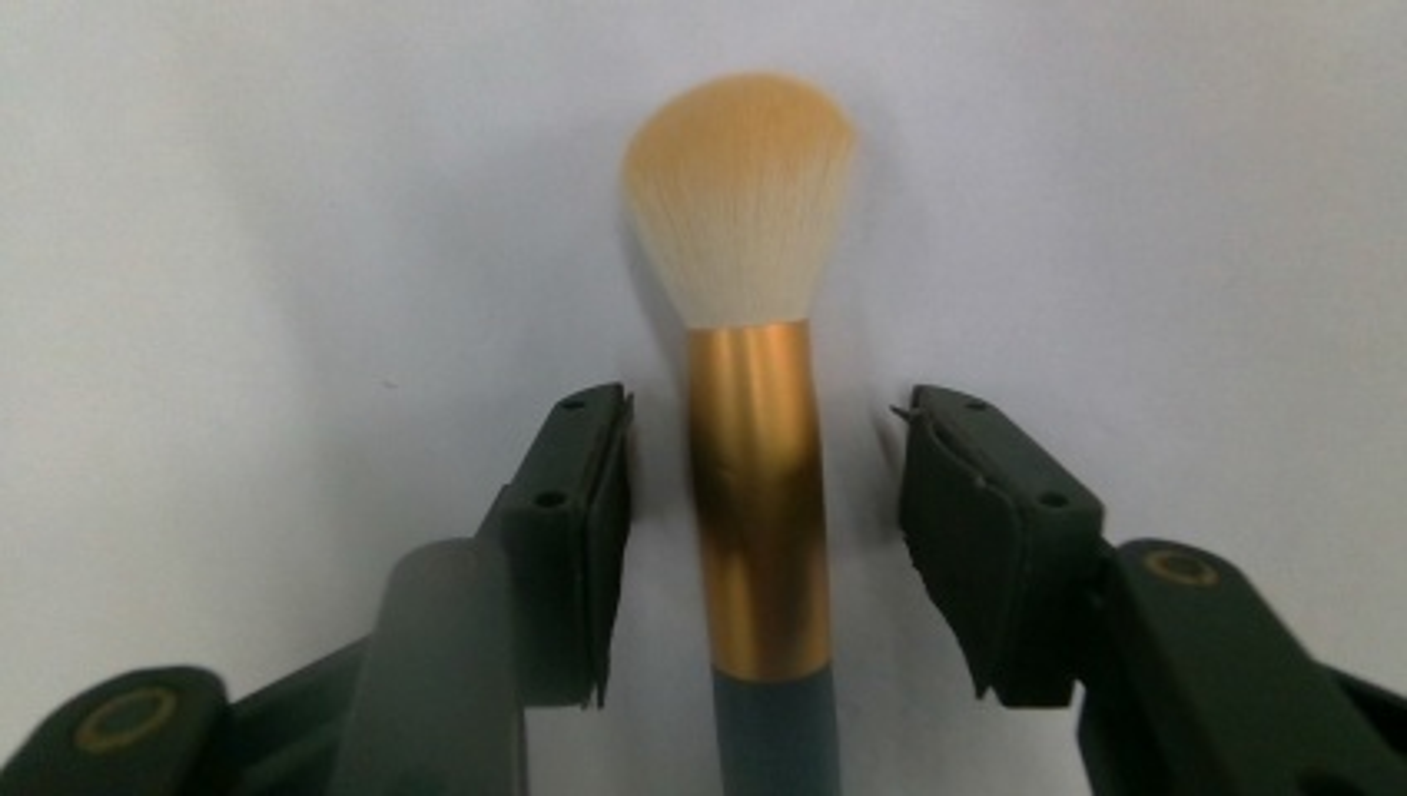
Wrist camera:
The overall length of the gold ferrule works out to two inches.
